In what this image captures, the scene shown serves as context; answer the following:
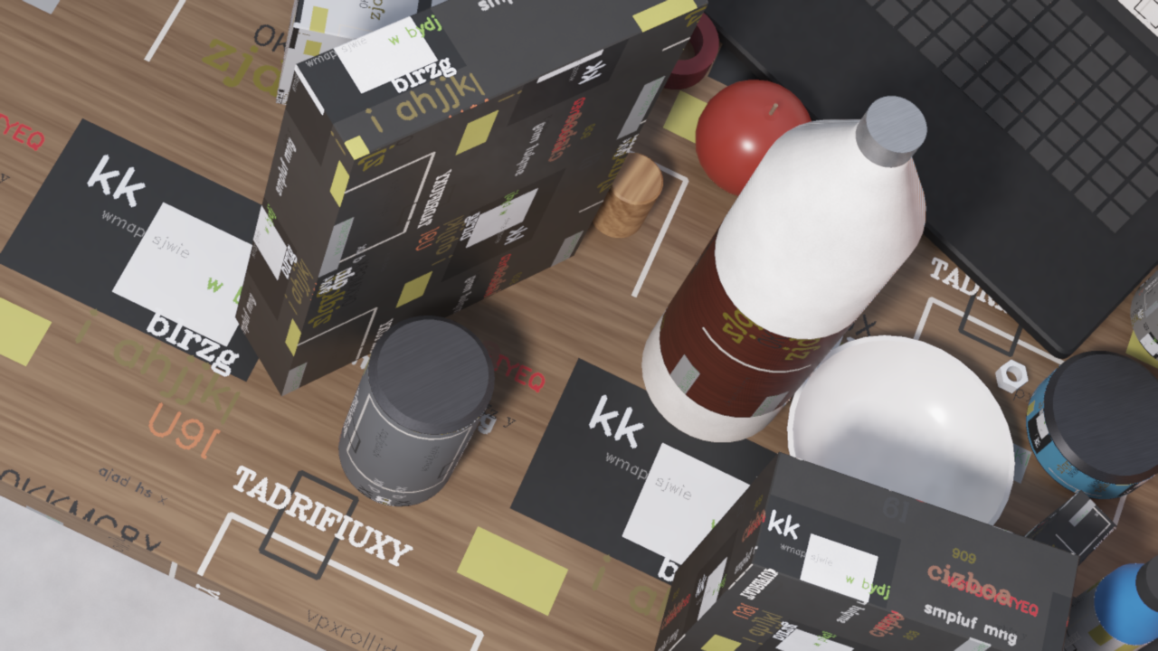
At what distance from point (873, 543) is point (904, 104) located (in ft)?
0.70

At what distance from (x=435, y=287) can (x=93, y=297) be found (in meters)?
0.19

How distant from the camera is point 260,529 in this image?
1295 millimetres

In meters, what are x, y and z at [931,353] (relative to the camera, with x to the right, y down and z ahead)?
(0.207, 0.016, 1.396)

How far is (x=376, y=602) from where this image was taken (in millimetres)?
1293

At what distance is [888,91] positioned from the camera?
58.54 inches

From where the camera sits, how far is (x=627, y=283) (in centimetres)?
140.5

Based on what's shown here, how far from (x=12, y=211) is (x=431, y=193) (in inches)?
11.75

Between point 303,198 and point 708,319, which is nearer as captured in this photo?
point 303,198

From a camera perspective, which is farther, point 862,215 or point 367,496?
point 367,496

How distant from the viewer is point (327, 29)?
1324mm

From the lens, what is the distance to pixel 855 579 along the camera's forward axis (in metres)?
1.15

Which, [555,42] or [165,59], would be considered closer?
[555,42]

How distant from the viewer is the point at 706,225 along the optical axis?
1433 mm

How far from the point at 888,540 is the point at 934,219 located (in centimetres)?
35.1

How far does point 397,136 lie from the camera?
1.08m

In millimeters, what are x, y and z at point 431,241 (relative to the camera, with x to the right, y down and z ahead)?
(-77, -43, 1232)
